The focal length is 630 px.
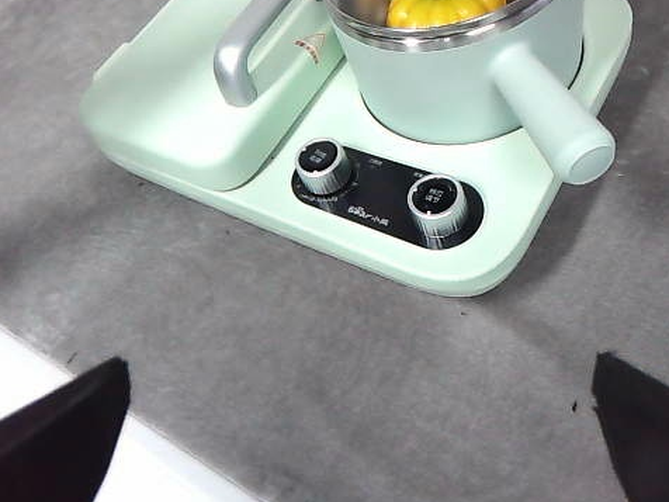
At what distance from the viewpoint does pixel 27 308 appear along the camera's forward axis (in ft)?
1.687

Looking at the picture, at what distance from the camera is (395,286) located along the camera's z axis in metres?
0.426

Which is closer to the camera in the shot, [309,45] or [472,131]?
[472,131]

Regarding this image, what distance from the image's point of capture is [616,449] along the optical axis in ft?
0.365

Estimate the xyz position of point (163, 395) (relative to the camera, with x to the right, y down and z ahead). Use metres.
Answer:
(-0.114, 0.097, 0.435)

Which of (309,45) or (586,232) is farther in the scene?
(309,45)

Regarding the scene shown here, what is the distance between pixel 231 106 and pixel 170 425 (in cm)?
21.6

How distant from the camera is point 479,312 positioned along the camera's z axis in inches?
15.65

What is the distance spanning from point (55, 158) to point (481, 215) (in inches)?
16.92

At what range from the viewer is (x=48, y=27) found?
0.744 meters

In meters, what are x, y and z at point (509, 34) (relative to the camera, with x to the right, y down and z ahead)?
(0.093, -0.115, 0.331)

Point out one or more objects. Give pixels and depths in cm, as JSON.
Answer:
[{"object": "table", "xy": [322, 353], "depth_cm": 41.5}]

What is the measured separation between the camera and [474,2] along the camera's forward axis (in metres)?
0.394

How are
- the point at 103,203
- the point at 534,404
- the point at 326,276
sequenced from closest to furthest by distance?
the point at 534,404, the point at 326,276, the point at 103,203

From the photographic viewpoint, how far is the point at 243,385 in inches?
16.57

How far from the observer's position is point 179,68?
474 millimetres

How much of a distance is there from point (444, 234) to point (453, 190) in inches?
1.02

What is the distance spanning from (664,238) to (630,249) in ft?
0.070
